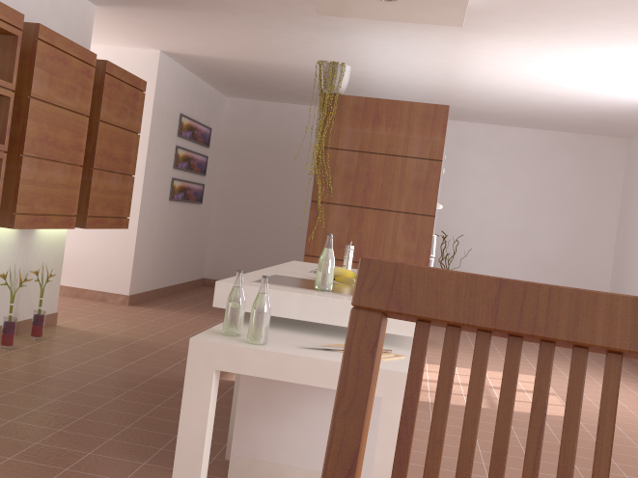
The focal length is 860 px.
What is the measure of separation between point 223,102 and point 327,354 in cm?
847

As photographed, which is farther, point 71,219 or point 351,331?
point 71,219

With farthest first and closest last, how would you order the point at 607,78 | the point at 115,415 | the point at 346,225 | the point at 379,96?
the point at 379,96
the point at 607,78
the point at 346,225
the point at 115,415

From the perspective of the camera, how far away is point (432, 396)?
5.81 meters

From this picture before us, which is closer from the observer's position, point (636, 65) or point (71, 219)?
point (71, 219)

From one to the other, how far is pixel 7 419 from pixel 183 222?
6.11 metres

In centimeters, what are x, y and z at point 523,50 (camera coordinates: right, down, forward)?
(150, -139, 638)

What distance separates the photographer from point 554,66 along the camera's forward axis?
6850 millimetres

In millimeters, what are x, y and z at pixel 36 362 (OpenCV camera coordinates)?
(-1707, 750, 5087)

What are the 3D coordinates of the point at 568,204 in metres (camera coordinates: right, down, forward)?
(3.02, -0.42, 10.68)

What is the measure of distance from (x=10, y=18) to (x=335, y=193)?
105 inches

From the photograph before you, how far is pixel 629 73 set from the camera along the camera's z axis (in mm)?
6787

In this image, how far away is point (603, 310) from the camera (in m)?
0.86

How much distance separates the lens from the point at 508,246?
35.3 ft

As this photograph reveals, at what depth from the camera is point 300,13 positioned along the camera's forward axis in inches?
236

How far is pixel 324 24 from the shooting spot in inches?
246

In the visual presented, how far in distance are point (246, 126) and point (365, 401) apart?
34.1 feet

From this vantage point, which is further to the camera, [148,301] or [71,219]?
[148,301]

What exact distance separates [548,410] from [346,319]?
3164 millimetres

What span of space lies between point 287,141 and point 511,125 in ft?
9.15

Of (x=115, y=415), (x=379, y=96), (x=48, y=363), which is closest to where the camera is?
(x=115, y=415)

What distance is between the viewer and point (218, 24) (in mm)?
6653

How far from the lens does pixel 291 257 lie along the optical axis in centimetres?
1106
